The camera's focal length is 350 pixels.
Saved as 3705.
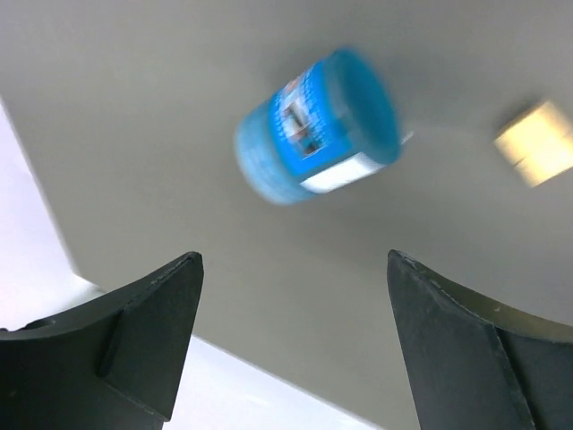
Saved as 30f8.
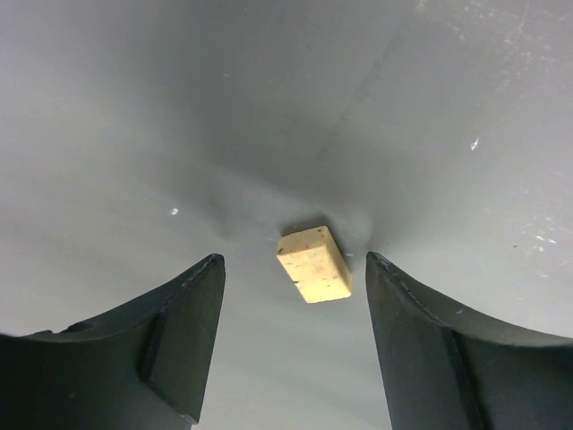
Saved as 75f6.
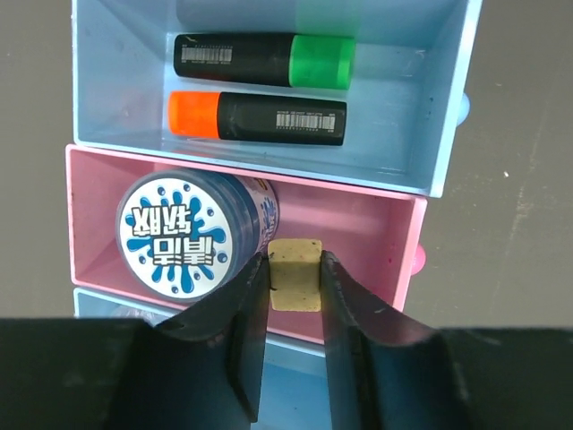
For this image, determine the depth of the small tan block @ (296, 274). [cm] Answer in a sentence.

In this image, the depth of the small tan block @ (296, 274) is roughly 13.5 cm.

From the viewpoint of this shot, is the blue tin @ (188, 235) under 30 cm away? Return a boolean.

True

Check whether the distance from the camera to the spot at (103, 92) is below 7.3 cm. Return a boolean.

False

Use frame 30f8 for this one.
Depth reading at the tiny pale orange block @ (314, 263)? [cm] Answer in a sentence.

The range from the camera to the tiny pale orange block @ (314, 263) is 14.1 cm.

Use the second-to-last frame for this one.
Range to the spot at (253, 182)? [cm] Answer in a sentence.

The camera sees the spot at (253, 182) at a depth of 13.5 cm.

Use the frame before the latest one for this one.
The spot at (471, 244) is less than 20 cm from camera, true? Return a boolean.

True

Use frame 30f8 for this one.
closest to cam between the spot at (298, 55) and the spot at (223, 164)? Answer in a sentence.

Weighing the spot at (298, 55) against the spot at (223, 164) for camera distance, the nearer is the spot at (298, 55).

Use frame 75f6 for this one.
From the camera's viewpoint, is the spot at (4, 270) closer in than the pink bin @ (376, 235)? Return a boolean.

False

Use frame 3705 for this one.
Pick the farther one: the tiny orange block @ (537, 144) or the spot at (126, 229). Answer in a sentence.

Between the spot at (126, 229) and the tiny orange block @ (537, 144), the one that lies farther from the camera is the spot at (126, 229).

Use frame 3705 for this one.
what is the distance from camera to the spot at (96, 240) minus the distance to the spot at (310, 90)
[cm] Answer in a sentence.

Behind the spot at (310, 90), at a greater camera distance, sits the spot at (96, 240), by 32.5 cm.

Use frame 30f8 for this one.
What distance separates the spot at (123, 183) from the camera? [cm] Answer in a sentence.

Measured from the camera, the spot at (123, 183) is 14.4 cm away.

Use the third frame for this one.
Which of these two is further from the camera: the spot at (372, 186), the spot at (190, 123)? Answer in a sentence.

Comparing the spot at (372, 186) with the spot at (190, 123), the object at greater depth is the spot at (190, 123).

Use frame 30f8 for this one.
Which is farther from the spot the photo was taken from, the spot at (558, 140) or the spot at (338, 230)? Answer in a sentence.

Of the spot at (558, 140) and the spot at (338, 230), the more remote from the camera is the spot at (338, 230).

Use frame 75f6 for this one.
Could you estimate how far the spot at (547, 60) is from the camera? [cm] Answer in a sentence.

The spot at (547, 60) has a depth from the camera of 17.5 cm.

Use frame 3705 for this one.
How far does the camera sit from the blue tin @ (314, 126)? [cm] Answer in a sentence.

Along the camera's viewing axis, the blue tin @ (314, 126) is 16.4 cm out.

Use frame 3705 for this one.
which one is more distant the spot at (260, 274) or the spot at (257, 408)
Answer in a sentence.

Between the spot at (260, 274) and the spot at (257, 408), the one lying at greater depth is the spot at (257, 408).

